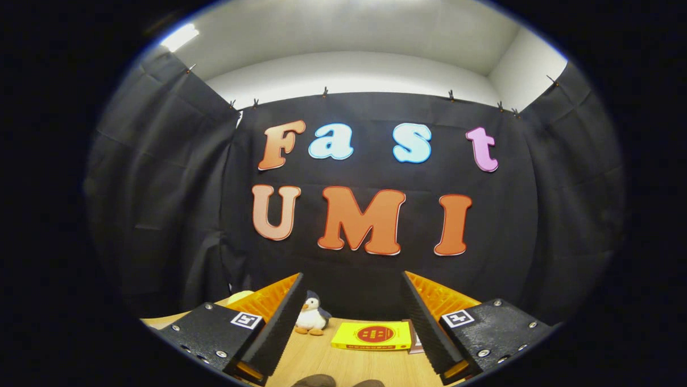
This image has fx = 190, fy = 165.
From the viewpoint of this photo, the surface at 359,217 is thirty-four inches away.
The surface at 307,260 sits thirty-four inches from the camera.
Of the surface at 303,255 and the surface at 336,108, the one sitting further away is the surface at 336,108.
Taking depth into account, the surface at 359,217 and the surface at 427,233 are thirteen inches apart.
